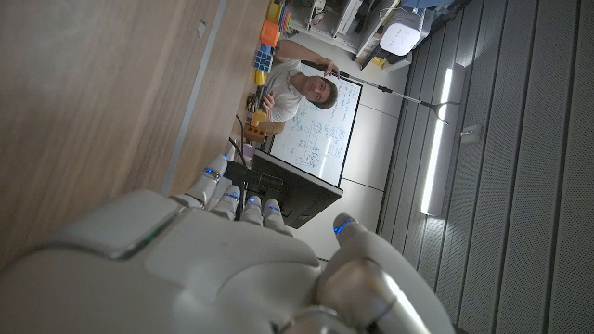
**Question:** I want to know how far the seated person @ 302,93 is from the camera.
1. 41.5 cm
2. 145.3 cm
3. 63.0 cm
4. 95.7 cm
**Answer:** 2

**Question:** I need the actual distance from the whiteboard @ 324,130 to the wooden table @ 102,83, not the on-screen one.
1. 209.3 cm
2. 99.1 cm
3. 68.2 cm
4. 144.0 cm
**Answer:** 1

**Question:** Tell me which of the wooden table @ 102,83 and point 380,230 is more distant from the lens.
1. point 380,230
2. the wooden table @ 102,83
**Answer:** 1

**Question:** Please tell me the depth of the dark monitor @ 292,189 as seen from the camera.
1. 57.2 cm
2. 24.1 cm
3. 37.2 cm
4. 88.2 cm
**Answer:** 4

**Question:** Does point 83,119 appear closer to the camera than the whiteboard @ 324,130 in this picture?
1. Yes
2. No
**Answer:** 1

